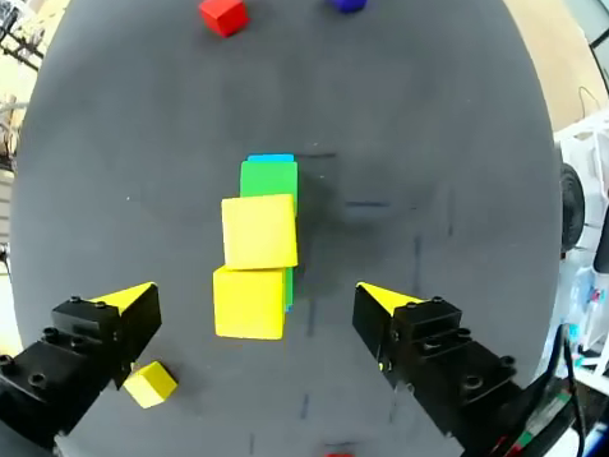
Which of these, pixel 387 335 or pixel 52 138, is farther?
pixel 52 138

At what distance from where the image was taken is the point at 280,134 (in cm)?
19.8

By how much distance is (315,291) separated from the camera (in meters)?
0.200

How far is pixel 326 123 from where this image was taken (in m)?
0.198

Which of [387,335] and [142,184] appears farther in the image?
[142,184]

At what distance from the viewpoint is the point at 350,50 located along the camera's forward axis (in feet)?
0.647

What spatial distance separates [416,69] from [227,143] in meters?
0.182

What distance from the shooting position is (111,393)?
197 millimetres

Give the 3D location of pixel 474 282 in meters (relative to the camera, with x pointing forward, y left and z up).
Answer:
(0.203, -0.152, -0.053)

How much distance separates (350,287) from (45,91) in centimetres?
42.0

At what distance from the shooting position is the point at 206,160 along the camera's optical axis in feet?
0.645

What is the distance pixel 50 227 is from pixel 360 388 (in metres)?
0.345

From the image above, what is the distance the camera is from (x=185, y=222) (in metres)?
0.197

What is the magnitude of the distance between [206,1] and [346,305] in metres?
0.286

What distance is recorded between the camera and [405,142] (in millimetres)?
200

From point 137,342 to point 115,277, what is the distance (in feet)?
0.533

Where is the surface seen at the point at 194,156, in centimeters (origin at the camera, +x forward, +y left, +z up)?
(19.6, 8.7, 5.7)

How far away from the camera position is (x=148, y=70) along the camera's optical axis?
0.633 feet

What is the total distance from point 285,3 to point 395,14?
0.113 m

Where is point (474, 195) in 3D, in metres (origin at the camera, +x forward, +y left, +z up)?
(0.202, -0.150, 0.022)

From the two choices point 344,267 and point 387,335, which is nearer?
point 387,335
